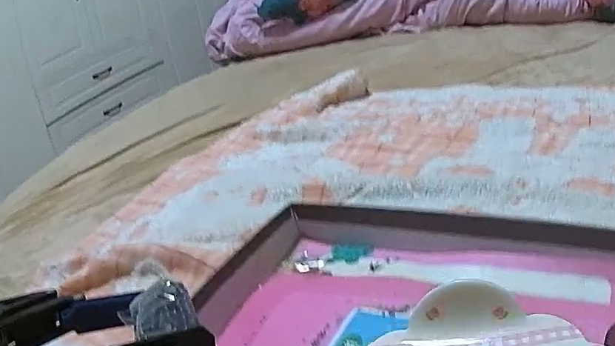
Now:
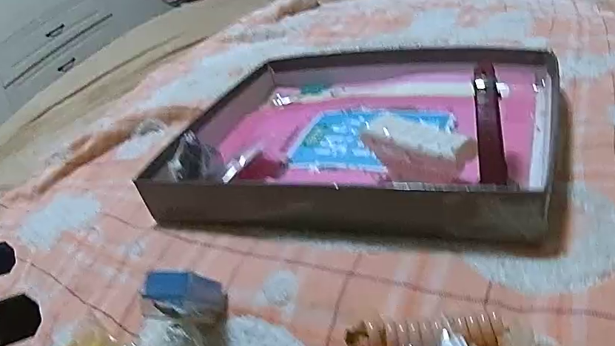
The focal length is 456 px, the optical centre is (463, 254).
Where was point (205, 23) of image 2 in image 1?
[246, 97]
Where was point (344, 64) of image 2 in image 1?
[389, 224]
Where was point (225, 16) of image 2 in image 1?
[267, 93]
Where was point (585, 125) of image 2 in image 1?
out of view
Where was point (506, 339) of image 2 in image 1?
out of view
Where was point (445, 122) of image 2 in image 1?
out of view
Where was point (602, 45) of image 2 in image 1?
out of view
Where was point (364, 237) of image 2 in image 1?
out of view
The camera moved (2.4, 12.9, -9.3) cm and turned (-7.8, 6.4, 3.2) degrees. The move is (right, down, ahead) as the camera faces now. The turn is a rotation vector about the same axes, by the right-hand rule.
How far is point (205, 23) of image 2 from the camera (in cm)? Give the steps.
Match in image 1: (246, 97)
Lens distortion: too large to triangulate
Depth by eye ~ 89.4 cm
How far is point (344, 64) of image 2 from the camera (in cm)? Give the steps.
Match in image 1: (389, 224)
Lens distortion: too large to triangulate
Depth by eye ~ 42.6 cm
